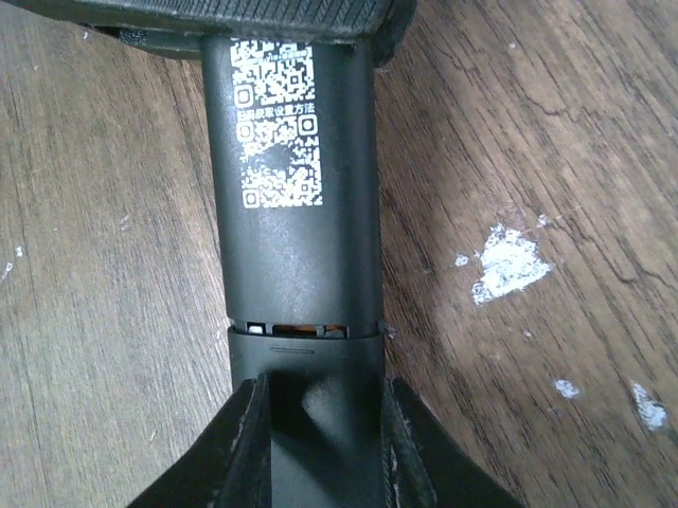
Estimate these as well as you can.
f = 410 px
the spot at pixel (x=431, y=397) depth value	108 millimeters.
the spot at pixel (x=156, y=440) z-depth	135 millimeters.
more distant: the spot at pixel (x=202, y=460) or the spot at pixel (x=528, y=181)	The spot at pixel (x=528, y=181).
